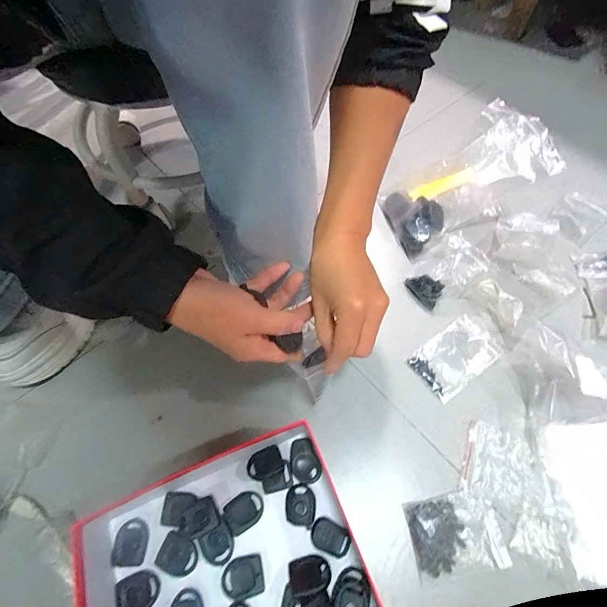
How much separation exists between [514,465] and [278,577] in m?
0.270

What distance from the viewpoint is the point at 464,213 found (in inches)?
21.09

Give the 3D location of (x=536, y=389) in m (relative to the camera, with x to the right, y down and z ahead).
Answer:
(0.275, 0.101, 0.400)

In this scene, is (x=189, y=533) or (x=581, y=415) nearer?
(x=189, y=533)

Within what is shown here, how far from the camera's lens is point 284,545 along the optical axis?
339 mm

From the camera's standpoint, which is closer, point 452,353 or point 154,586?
point 154,586

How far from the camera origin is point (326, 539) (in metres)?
0.338

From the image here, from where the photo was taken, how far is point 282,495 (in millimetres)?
359

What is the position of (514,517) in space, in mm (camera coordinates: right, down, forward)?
(216, 218, 346)

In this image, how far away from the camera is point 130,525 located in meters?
0.347

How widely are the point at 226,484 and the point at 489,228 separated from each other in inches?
19.93

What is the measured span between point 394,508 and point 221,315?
28.5cm

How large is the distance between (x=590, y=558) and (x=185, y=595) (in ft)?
1.254

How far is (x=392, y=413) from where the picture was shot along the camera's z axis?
40.2 centimetres

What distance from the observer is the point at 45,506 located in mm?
359

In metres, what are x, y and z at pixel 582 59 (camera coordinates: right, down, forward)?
(0.595, -0.519, 0.723)

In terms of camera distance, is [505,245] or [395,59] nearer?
[395,59]

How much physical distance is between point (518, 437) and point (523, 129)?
37.5 centimetres

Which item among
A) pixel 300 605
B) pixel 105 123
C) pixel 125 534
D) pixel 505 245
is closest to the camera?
pixel 300 605

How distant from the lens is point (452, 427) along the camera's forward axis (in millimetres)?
391

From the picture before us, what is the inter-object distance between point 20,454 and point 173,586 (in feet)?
0.730

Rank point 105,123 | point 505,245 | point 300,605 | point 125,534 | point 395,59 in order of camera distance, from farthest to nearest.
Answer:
point 505,245, point 105,123, point 125,534, point 300,605, point 395,59

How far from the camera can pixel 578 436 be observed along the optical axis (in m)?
0.367
